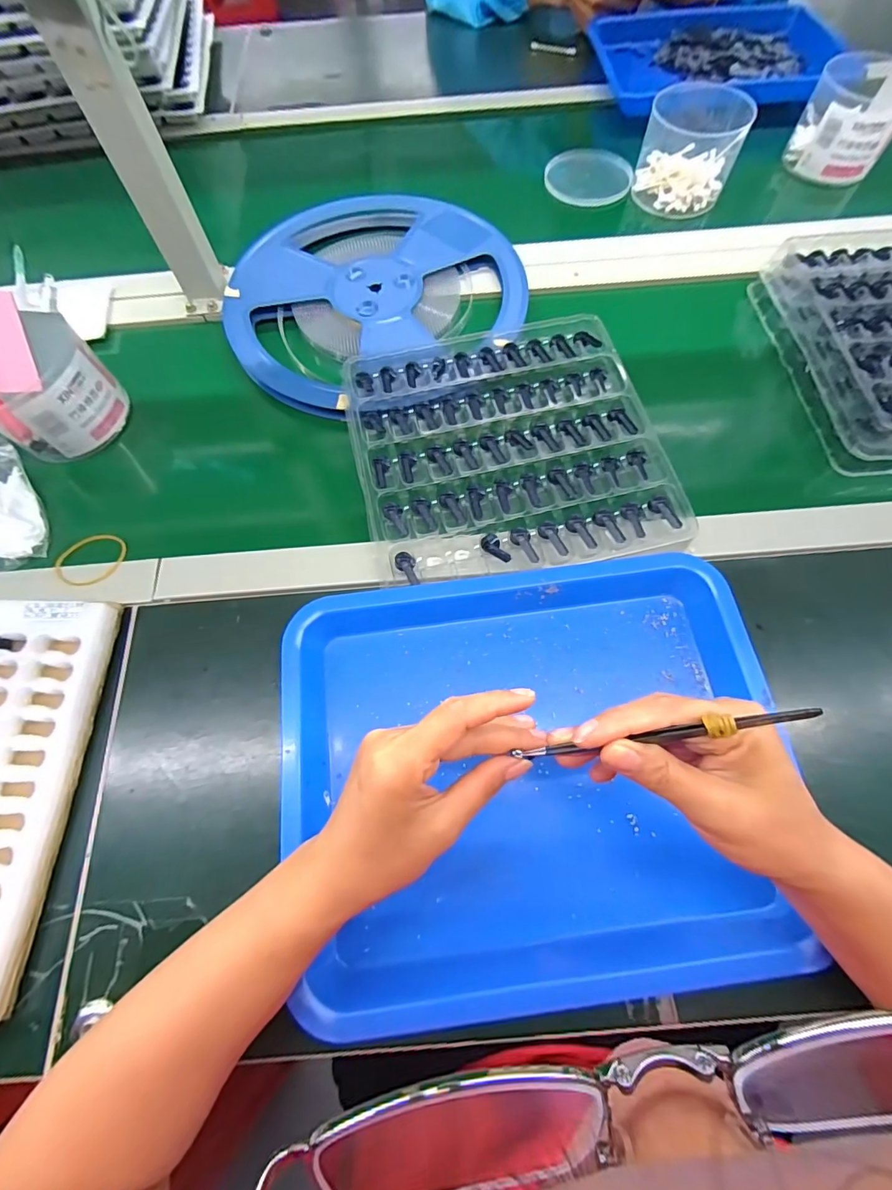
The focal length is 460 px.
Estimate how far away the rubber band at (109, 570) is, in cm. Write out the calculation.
Edge pixels: (58, 579), (125, 541)
Physical size across the view ≈ 6.8 cm
Size in the image = sqrt((125 - 58)^2 + (579 - 541)^2) = 77 px
Distance from the camera = focal length * physical size / size in the image = 460 * 6.8 / 77 = 40.6 cm
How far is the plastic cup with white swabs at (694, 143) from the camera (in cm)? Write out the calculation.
Edge pixels: (710, 82), (672, 220)
Physical size across the view ≈ 16.9 cm
Size in the image = sqrt((710 - 672)^2 + (220 - 82)^2) = 143 px
Distance from the camera = focal length * physical size / size in the image = 460 * 16.9 / 143 = 54.4 cm
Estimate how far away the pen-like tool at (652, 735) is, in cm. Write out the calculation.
Edge pixels: (521, 758), (822, 712)
Physical size across the view ≈ 14.3 cm
Size in the image = sqrt((822 - 521)^2 + (758 - 712)^2) = 304 px
Distance from the camera = focal length * physical size / size in the image = 460 * 14.3 / 304 = 21.6 cm
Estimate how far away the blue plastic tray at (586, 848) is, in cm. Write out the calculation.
Edge pixels: (280, 784), (773, 705)
Physical size across the view ≈ 33.8 cm
Size in the image = sqrt((773 - 280)^2 + (784 - 705)^2) = 499 px
Distance from the camera = focal length * physical size / size in the image = 460 * 33.8 / 499 = 31.2 cm
